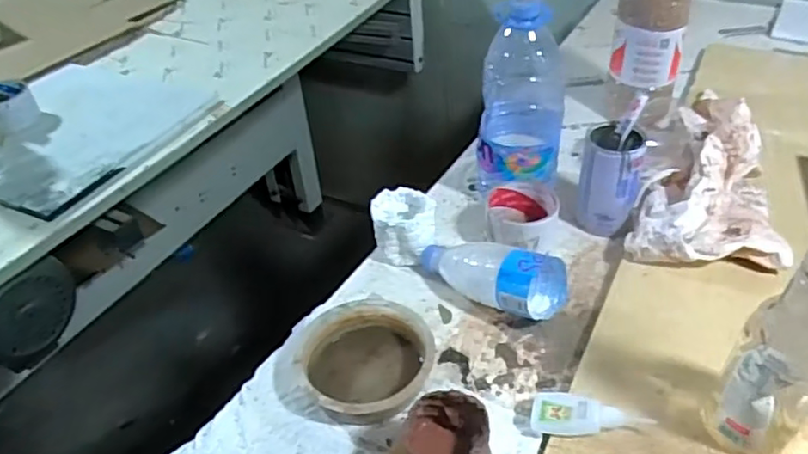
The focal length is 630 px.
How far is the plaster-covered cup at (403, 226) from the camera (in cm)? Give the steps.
Edges: (402, 186), (402, 267)
Actual size: about 9.1 cm
Size in the image = 267 - 186 = 81 px
Distance = focal length * actual size / size in the image = 630 * 9.1 / 81 = 70.8 cm
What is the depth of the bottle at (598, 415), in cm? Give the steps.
Edges: (530, 414), (656, 422)
Actual size: about 10.5 cm
Size in the image = sqrt((656 - 530)^2 + (422 - 414)^2) = 126 px
Distance = focal length * actual size / size in the image = 630 * 10.5 / 126 = 52.5 cm
